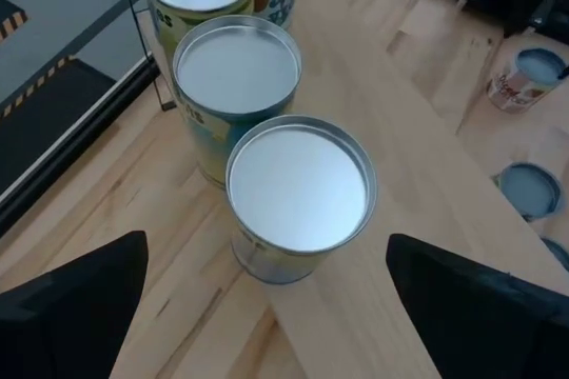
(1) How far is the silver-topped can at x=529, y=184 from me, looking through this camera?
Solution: approximately 36.6 cm
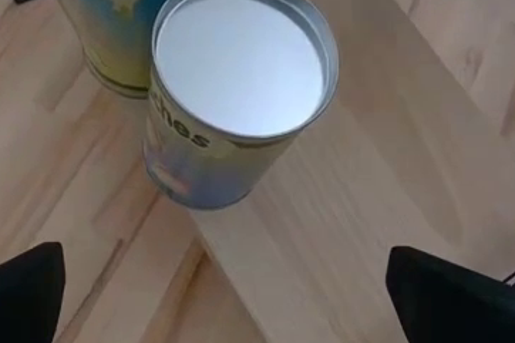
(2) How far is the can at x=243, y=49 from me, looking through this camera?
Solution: approximately 16.5 cm
